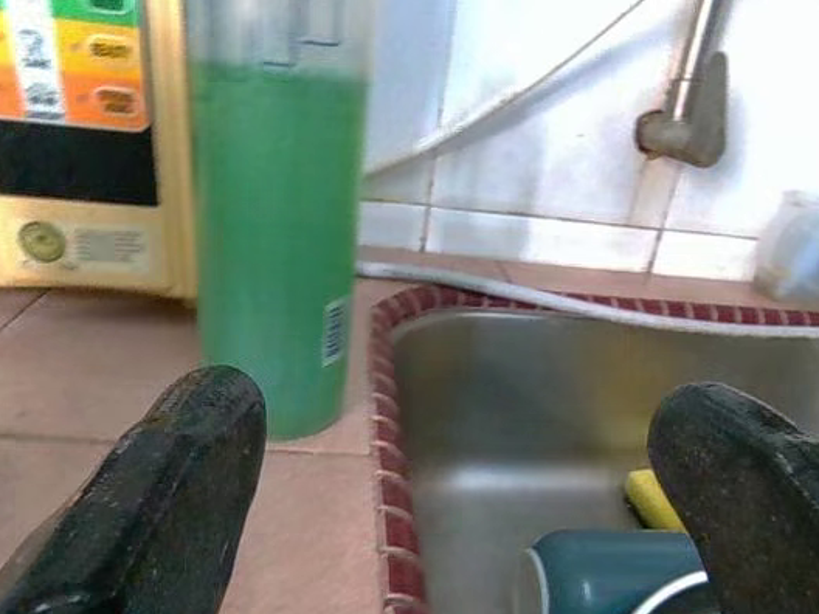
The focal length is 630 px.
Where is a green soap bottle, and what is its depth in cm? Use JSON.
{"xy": [270, 220], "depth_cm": 20.7}
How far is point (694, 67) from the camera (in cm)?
41.7
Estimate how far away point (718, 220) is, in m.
0.506
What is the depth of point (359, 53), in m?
0.198
